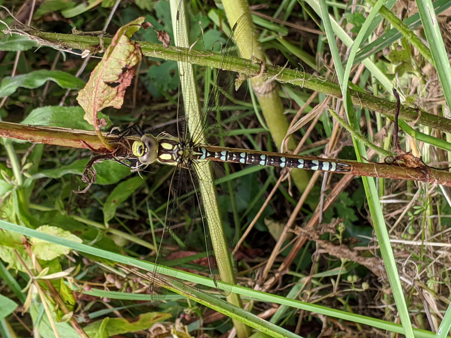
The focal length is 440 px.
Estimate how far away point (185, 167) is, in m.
0.195
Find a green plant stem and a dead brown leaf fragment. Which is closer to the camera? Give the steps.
Green plant stem: at (359, 135), depth ~ 15.8 cm
Dead brown leaf fragment: at (112, 75), depth ~ 12.7 cm
Comparison: 12.7 < 15.8
Answer: dead brown leaf fragment
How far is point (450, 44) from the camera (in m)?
0.204
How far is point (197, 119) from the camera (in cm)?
19.2
